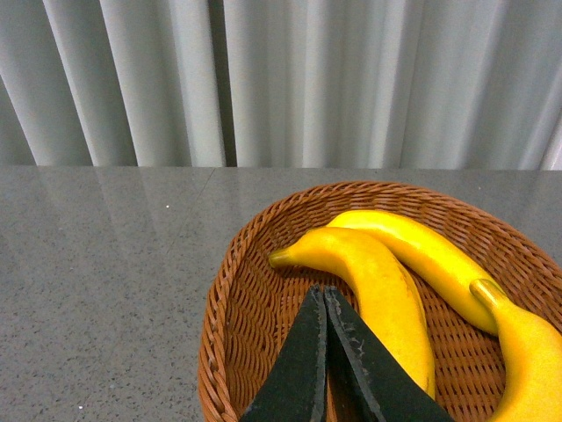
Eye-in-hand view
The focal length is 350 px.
From where the picture was taken, the banana at x=382, y=285 is about 229 millimetres away.
From where the picture was taken, the spot at x=278, y=234 is about 337 millimetres away.
From where the picture was taken, the spot at x=533, y=376 is about 198 millimetres away.
From where the picture was taken, the spot at x=247, y=16 is about 479 millimetres away.
From where the picture was taken, the spot at x=404, y=141 is about 591 millimetres away.
